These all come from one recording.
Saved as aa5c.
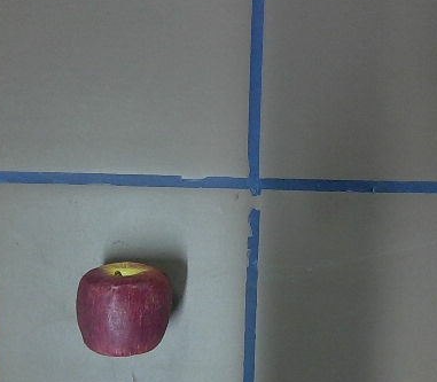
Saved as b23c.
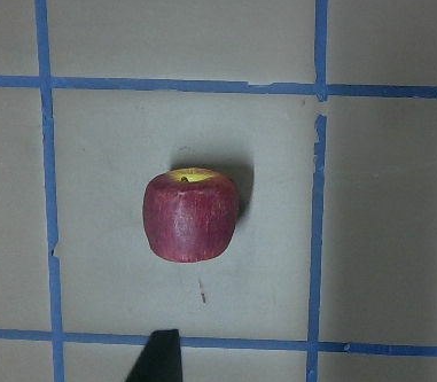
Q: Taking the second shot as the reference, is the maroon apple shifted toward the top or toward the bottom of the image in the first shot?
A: toward the bottom
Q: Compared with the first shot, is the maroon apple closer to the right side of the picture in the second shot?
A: yes
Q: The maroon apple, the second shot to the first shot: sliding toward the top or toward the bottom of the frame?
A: toward the bottom
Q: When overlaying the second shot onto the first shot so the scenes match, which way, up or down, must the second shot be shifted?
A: down
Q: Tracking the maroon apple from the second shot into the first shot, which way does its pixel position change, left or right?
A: left
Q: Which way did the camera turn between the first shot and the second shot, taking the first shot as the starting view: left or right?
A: left
